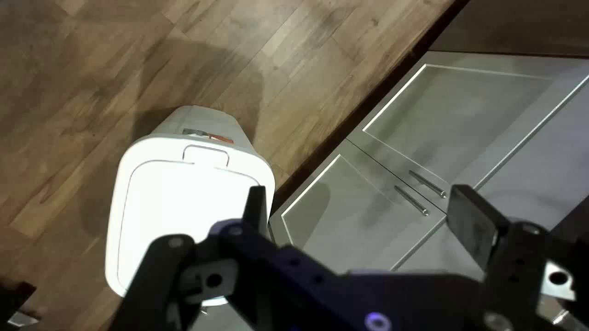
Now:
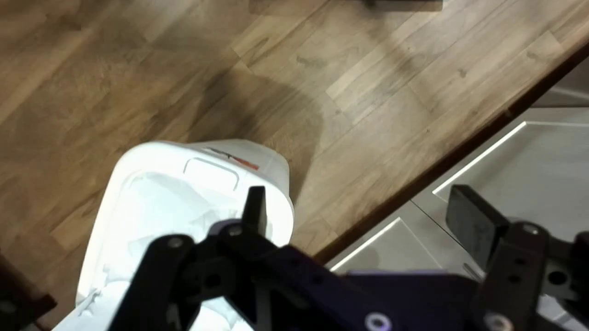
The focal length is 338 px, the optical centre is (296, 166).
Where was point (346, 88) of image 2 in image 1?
[280, 45]
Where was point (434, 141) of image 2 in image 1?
[358, 84]
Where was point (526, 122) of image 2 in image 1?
[426, 65]
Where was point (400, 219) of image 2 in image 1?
[340, 155]
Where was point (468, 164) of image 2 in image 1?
[387, 103]
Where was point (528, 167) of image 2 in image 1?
[430, 105]
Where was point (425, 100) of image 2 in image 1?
[348, 49]
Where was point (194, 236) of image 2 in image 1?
[200, 205]
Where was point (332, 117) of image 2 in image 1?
[271, 74]
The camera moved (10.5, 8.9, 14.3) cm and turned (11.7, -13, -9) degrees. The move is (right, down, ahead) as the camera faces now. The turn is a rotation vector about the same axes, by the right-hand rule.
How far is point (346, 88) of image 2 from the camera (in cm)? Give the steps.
Match in image 1: (280, 45)
Lens distortion: small
Corrected for the turn = (280, 45) rotated by (-11.7, 13, 9) degrees = (370, 122)
Parallax in y = 122 - 88 = 34 px
Pixels from centre = 122 - 166 = -44 px
Depth = (focal length * move down - pixels from centre * move ahead) / parallax = (338 * 8.9 - (-44) * 14.3) / 34 = (3008.2 - (-629.2)) / 34 = 3637.4 / 34 = 107.0 cm
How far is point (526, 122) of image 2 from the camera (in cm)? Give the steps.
Match in image 1: (426, 65)
Lens distortion: small
Corrected for the turn = (426, 65) rotated by (-11.7, 13, 9) degrees = (528, 158)
Parallax in y = 158 - 122 = 36 px
Pixels from centre = 158 - 166 = -8 px
Depth = (focal length * move down - pixels from centre * move ahead) / parallax = (338 * 8.9 - (-8) * 14.3) / 36 = (3008.2 - (-114.4)) / 36 = 3122.6 / 36 = 86.7 cm
